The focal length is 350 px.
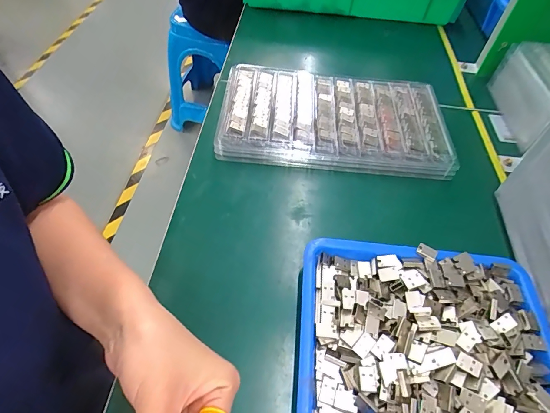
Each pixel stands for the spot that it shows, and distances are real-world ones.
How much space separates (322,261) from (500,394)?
170mm

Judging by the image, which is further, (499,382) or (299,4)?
(299,4)

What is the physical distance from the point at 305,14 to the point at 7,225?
2.198 feet

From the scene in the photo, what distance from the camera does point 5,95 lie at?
10.31 inches

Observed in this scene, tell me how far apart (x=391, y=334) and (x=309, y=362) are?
75 mm

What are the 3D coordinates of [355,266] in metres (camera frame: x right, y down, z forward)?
(0.079, 0.059, 0.339)

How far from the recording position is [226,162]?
43.7cm

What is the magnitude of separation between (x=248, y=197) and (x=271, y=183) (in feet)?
0.120

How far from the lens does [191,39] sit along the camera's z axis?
1.274m

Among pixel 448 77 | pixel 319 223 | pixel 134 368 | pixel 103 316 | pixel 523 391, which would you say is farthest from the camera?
pixel 448 77

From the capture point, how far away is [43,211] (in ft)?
1.020

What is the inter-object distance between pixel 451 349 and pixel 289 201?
0.214m

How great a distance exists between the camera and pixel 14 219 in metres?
0.232

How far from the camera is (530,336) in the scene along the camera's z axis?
294 millimetres

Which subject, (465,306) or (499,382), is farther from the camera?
(465,306)

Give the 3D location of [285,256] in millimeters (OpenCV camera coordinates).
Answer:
(11, 52, 360)

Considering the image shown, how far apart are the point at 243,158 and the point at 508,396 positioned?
34.3 cm

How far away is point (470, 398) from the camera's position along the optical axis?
0.862ft

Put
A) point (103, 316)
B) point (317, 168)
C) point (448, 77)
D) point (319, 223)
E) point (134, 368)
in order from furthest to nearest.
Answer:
point (448, 77) → point (317, 168) → point (319, 223) → point (103, 316) → point (134, 368)

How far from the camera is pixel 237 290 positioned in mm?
337

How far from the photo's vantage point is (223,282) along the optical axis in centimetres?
34.0

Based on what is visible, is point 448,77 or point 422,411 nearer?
point 422,411

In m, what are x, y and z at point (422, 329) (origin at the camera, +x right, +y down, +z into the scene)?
(0.123, 0.103, 0.289)
